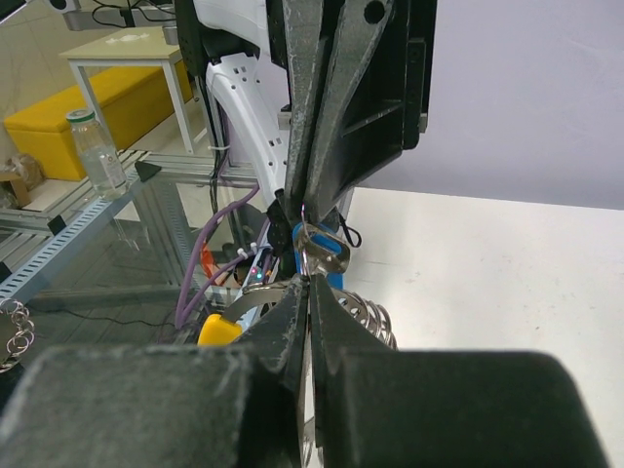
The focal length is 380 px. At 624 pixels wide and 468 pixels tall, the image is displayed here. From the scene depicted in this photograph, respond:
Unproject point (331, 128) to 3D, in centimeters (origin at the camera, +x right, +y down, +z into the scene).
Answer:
(0.7, -3.9, 13.7)

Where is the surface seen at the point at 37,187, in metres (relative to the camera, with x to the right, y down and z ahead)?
(-1.791, -0.318, 2.436)

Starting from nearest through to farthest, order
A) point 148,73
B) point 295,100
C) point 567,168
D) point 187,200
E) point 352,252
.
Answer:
1. point 295,100
2. point 352,252
3. point 567,168
4. point 187,200
5. point 148,73

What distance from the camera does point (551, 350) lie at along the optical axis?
45.0 centimetres

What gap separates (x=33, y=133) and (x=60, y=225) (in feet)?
6.876

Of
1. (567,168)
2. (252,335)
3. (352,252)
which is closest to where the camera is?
(252,335)

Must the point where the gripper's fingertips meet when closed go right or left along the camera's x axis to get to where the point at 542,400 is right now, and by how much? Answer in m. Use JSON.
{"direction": "right", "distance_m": 0.021}

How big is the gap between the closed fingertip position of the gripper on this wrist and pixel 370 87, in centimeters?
9.3

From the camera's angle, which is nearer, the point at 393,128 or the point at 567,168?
the point at 393,128

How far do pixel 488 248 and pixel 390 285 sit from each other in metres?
0.180

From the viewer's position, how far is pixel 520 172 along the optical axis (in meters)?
0.715

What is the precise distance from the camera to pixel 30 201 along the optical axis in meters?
2.334

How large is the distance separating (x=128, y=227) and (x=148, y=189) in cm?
9.5

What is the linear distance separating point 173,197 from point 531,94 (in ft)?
2.431

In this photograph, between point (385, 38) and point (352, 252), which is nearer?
point (385, 38)

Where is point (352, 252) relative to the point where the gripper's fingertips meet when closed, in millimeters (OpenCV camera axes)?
(63, 6, 449)

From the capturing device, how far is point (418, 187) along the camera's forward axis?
2.573ft

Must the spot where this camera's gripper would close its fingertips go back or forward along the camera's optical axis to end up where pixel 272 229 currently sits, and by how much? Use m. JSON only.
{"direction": "forward", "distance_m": 0.333}

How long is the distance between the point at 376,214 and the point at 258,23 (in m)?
0.390

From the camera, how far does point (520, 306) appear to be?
0.502m

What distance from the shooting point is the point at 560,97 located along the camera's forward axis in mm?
620

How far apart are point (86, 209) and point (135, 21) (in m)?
0.351

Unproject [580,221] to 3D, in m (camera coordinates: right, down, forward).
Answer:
(0.452, -0.025, 0.635)

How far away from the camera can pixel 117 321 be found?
711mm

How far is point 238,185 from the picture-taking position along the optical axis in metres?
0.795

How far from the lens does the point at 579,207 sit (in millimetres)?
668
